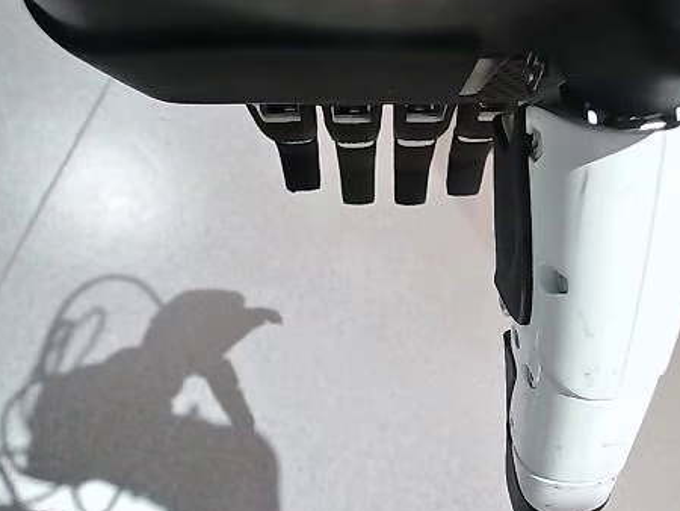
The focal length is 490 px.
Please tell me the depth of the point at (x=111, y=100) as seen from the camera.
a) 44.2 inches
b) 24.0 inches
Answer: b) 24.0 inches
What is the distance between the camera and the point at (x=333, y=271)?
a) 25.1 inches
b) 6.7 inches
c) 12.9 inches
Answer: a) 25.1 inches
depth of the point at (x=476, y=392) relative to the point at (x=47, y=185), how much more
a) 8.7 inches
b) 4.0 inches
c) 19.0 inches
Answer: b) 4.0 inches
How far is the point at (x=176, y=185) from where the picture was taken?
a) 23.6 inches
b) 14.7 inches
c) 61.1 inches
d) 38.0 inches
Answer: a) 23.6 inches
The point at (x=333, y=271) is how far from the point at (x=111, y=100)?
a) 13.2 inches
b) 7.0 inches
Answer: a) 13.2 inches
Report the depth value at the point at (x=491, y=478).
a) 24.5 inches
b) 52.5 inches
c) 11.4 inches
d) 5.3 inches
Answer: a) 24.5 inches
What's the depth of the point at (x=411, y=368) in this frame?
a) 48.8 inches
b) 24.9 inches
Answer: b) 24.9 inches
